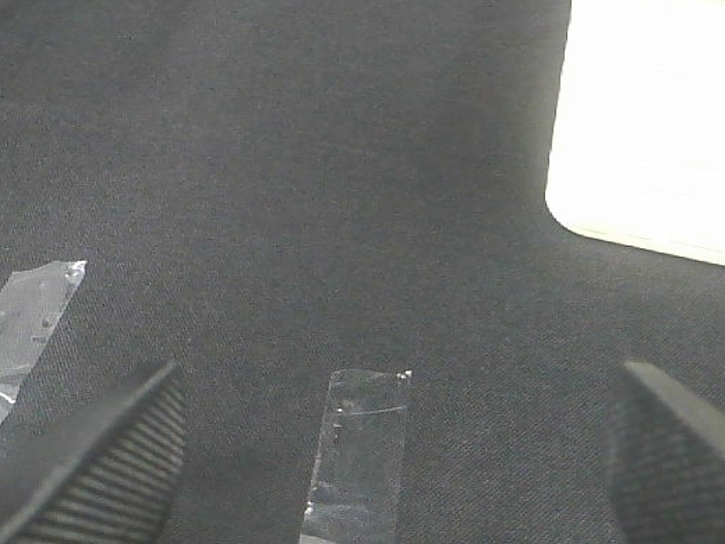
The white bin at pixel (701, 129) lies at roughly 13.8 in from the camera.
A straight line from the white bin at pixel (701, 129) to point (424, 495) would be 9.2 in long.
The actual distance between point (693, 444) and point (268, 322) is close to 13.3 in.
